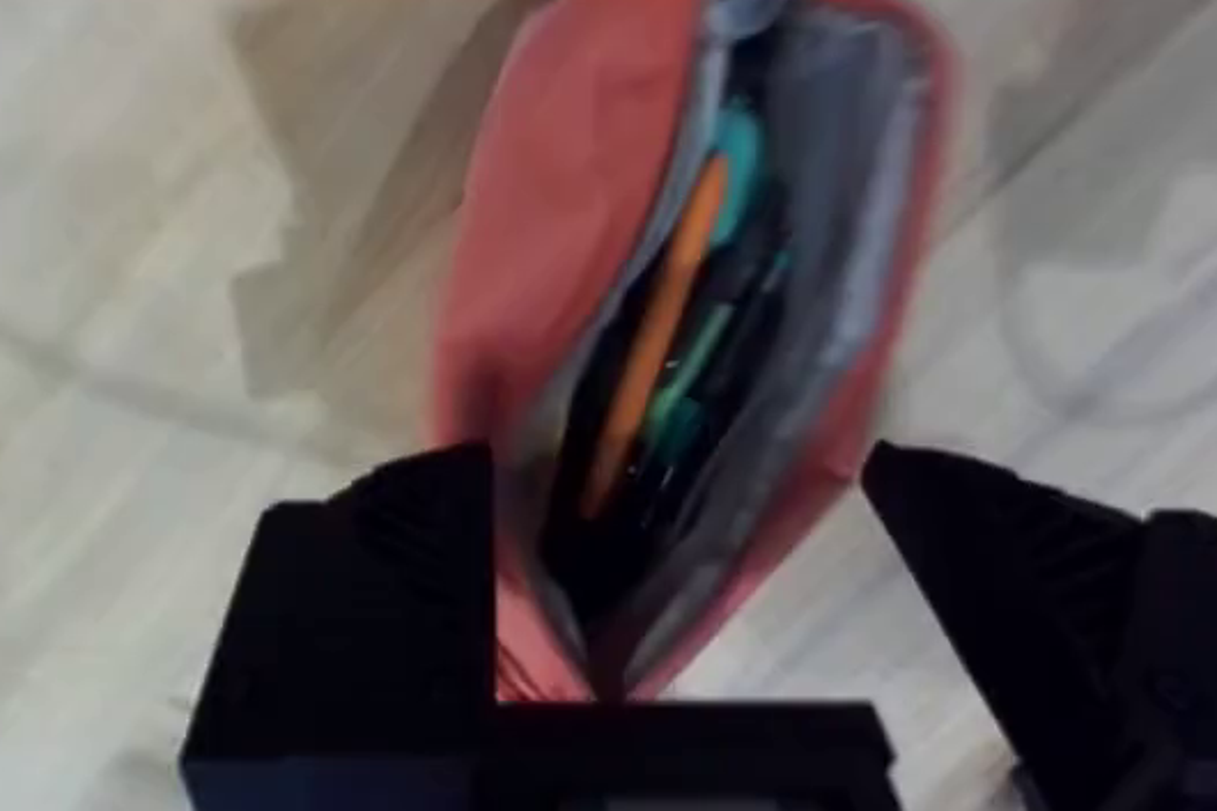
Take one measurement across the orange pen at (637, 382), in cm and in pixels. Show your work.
Physical span ≈ 11.1 cm
Edges: (587, 518), (722, 156)
Apparent span = √((722 − 587)² + (518 − 156)²) = 386 px
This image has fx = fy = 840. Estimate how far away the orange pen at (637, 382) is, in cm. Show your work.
Depth = focal length × physical span ÷ apparent span = 840 × 11.1 ÷ 386 = 24.2 cm
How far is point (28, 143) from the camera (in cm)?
22.1
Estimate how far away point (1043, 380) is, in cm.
32.8
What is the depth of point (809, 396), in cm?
19.9
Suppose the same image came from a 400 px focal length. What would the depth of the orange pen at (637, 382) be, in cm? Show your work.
Depth = focal length × physical span ÷ apparent span = 400 × 11.1 ÷ 386 = 11.5 cm
